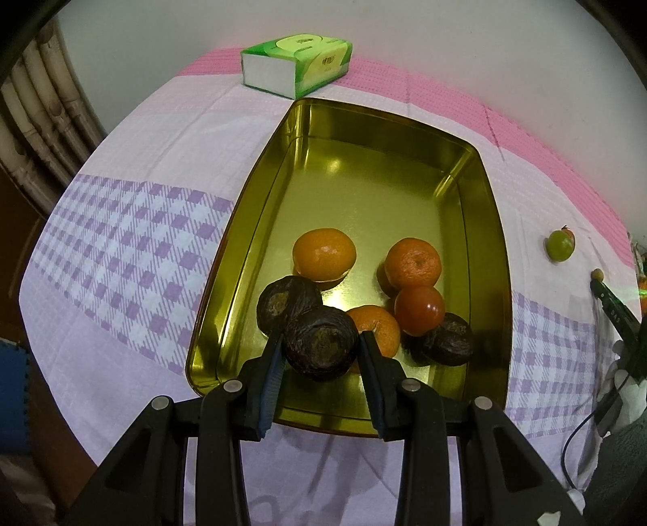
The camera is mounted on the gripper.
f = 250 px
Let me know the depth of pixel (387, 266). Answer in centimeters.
15.8cm

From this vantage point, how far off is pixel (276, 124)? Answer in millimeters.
228mm

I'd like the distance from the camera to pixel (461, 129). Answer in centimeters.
26.7cm

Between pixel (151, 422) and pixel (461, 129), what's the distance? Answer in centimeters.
41.3cm

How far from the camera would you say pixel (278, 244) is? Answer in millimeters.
174mm

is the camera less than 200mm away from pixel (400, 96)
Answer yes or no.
no

